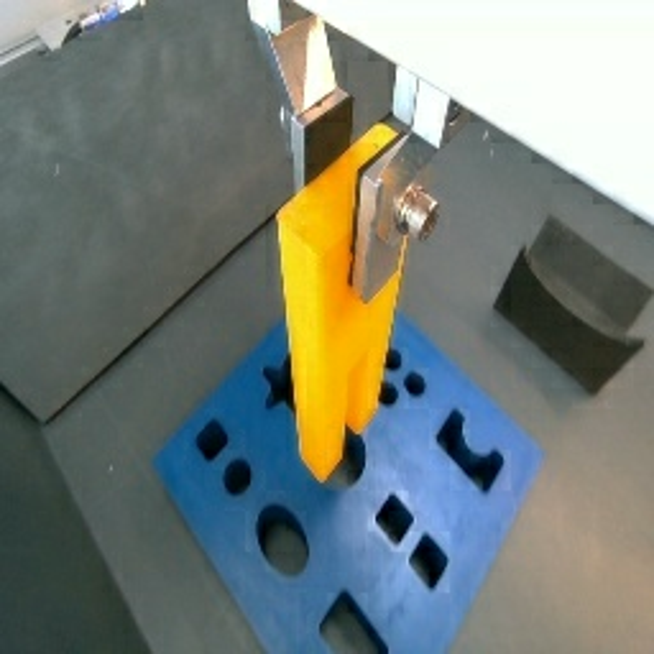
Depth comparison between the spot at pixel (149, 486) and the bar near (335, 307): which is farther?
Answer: the spot at pixel (149, 486)
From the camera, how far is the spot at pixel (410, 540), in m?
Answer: around 0.298 m
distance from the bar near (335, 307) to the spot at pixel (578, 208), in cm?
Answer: around 50.3 cm
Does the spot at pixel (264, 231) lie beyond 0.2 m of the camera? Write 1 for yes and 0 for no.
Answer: 1
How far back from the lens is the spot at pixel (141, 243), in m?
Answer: around 0.413 m
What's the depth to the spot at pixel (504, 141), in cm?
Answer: around 56.5 cm
